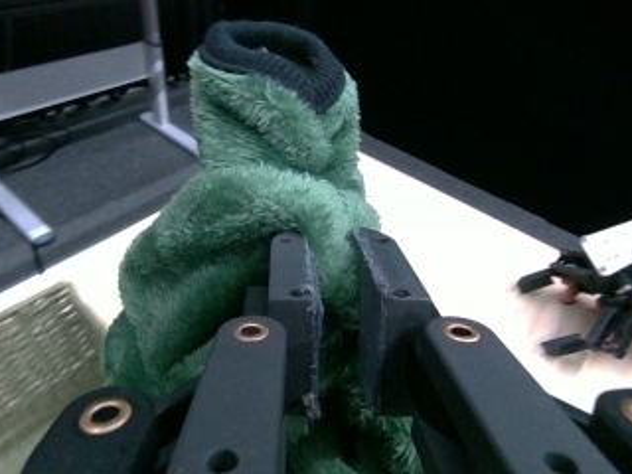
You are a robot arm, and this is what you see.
Can you tell how far point (607, 66) is from the camera in meters?
=> 1.14
Can you tell how far point (125, 131) is from the camera in meters?
=> 1.91
Can you tell how far point (617, 182) is from the camera in meters?
=> 1.23
Can you tell how far point (117, 76) is from the camera in meters?
=> 1.71
Can you tell how far point (419, 117) is from the camera in meters?
=> 1.65
